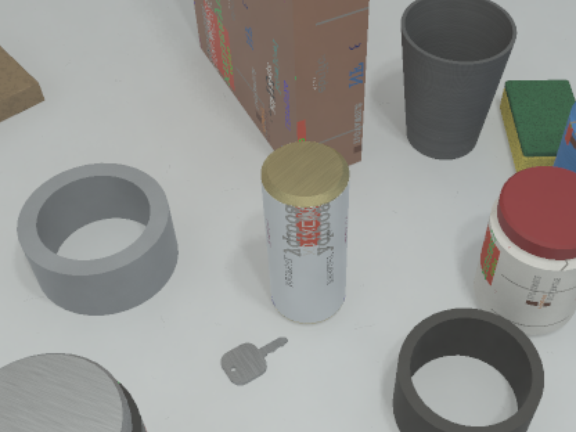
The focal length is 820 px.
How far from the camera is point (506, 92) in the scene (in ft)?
2.247

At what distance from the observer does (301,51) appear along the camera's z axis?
1.830 ft

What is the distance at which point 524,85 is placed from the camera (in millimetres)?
683

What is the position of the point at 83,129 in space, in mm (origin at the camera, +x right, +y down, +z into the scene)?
(-169, -72, 707)

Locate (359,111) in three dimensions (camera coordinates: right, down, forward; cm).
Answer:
(5.5, -8.1, 62.9)

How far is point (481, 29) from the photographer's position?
2.108 feet

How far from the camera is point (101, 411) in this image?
399 millimetres

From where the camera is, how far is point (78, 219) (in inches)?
24.85

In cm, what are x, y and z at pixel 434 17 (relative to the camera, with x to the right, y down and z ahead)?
(11.6, -15.8, 64.4)

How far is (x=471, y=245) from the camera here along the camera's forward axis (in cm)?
61.4

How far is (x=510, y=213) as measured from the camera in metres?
0.501

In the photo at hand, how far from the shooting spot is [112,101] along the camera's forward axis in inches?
28.66
